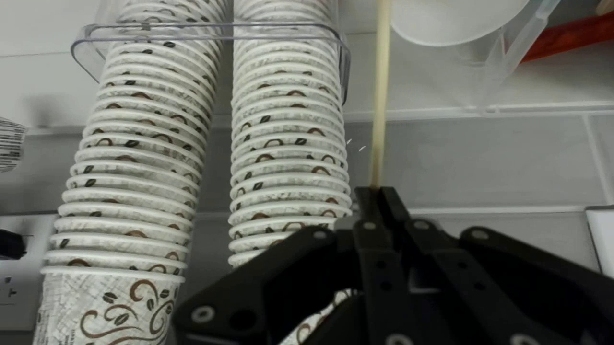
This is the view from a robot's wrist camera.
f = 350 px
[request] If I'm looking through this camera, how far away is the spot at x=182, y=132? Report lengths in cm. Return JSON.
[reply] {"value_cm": 25.9}
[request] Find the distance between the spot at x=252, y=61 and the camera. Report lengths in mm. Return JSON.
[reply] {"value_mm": 260}
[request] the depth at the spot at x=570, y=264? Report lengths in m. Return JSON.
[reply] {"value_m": 0.105}
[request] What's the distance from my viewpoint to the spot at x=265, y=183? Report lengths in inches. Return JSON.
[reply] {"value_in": 8.9}
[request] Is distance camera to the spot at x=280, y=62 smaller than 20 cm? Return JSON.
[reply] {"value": false}
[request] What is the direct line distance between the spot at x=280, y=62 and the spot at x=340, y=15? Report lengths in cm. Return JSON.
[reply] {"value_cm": 16.5}
